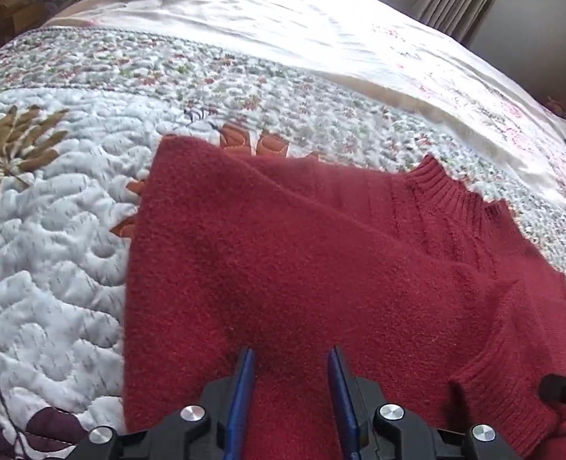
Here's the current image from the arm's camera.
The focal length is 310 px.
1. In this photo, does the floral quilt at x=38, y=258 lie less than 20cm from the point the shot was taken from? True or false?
true
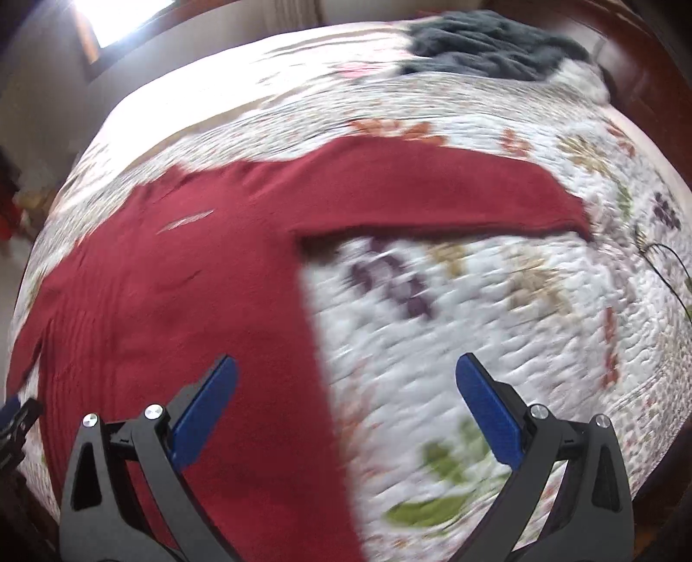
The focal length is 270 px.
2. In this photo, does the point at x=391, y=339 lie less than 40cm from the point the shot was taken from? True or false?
true
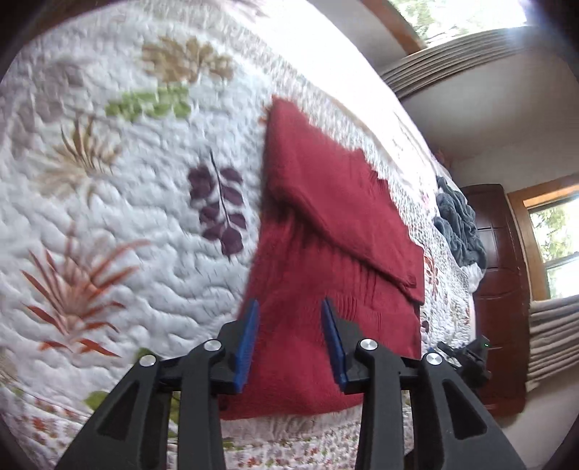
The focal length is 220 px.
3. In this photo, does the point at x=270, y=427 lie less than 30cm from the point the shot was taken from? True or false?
true
